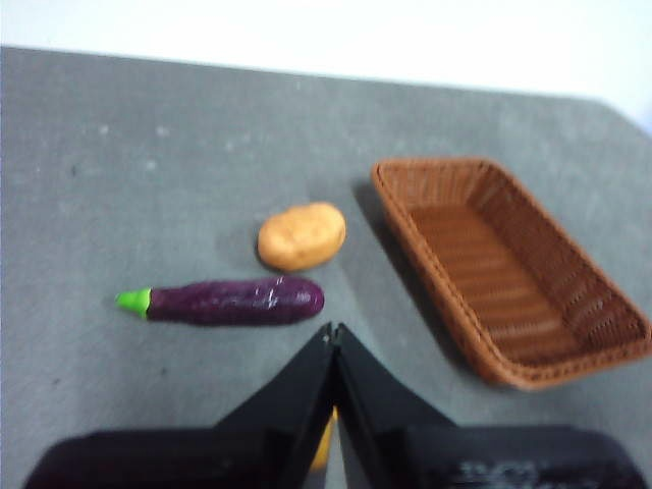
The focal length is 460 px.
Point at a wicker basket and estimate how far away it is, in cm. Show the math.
Location: (535, 316)
Endpoints: (389, 160), (588, 373)
Apparent size = sqrt((588 - 389)**2 + (373 - 160)**2) = 291 px
Physical size ~ 29.4 cm
Depth = focal length * physical size / apparent size = 460 * 29.4 / 291 = 46.5 cm
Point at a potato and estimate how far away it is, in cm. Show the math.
Location: (302, 236)
Endpoints: (258, 245), (344, 228)
Apparent size = sqrt((344 - 258)**2 + (245 - 228)**2) = 88 px
Physical size ~ 8.6 cm
Depth = focal length * physical size / apparent size = 460 * 8.6 / 88 = 45.0 cm
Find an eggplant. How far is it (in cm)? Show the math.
Location: (272, 300)
Endpoints: (131, 310), (323, 297)
Apparent size = sqrt((323 - 131)**2 + (310 - 297)**2) = 192 px
Physical size ~ 15.8 cm
Depth = focal length * physical size / apparent size = 460 * 15.8 / 192 = 37.9 cm
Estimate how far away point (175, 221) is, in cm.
47.2
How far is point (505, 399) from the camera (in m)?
0.420
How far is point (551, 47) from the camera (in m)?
0.925
